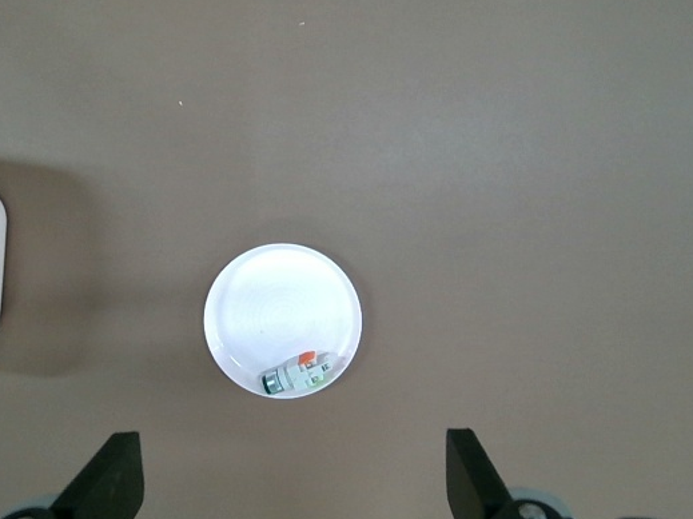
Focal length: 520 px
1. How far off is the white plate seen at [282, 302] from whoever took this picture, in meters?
0.613 m
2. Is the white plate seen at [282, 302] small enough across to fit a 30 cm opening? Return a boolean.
true
